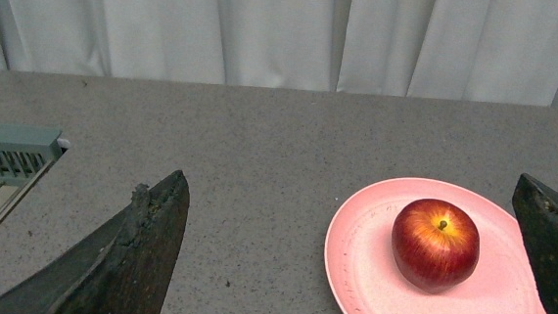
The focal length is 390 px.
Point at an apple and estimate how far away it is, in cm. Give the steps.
Location: (436, 246)
Endpoints: (435, 199), (435, 293)
Span in pixels = 293 − 199 = 94 px
True span ≈ 8.6 cm
Distance = focal length × true span ÷ span in pixels = 390 × 8.6 ÷ 94 = 35.7 cm
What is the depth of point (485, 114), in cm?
67.1
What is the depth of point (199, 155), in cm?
53.6
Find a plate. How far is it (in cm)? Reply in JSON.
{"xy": [362, 266], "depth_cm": 39.4}
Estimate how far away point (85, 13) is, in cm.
65.6
